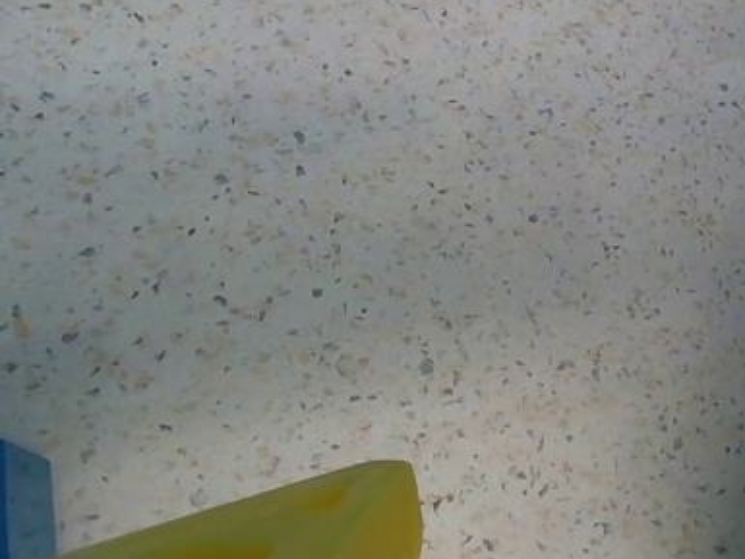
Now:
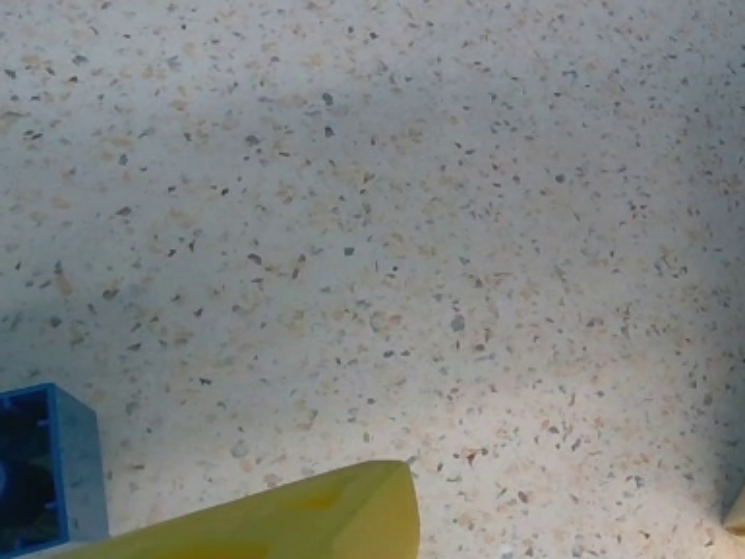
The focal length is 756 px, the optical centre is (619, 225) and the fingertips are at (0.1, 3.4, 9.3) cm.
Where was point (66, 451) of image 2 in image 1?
[18, 501]
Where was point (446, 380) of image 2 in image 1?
[412, 424]
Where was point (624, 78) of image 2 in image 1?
[600, 117]
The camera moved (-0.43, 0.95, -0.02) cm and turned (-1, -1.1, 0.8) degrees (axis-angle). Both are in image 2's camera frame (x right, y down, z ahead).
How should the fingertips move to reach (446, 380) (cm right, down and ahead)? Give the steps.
Match in image 1: (412, 424)
Lens distortion: small
Without the rotation = (412, 424) rotated by (1, 1.1, -0.8) degrees = (431, 412)
Parallax in y = 412 - 380 = 32 px
Pixels from centre = 412 - 225 = 187 px
Depth = (focal length × move down - pixels from centre × move ahead) / parallax = (756 × 0.95 - 187 × (-0.02)) / 32 = (718.2 - (-3.74)) / 32 = 721.94 / 32 = 22.6 cm
Right of the camera = (x - centre x) × depth / focal length = (446 - 619) × 22.6 / 756 = -5.2 cm
Down from the camera = (y - centre y) × depth / focal length = (380 - 225) × 22.6 / 756 = 4.6 cm
Offset = (right, down, depth) - fingertips = (-5.2, 4.6, 22.6) - (0.1, 3.4, 9.3) = (-5.3, 1.2, 13.3) cm
Between the fingers? no
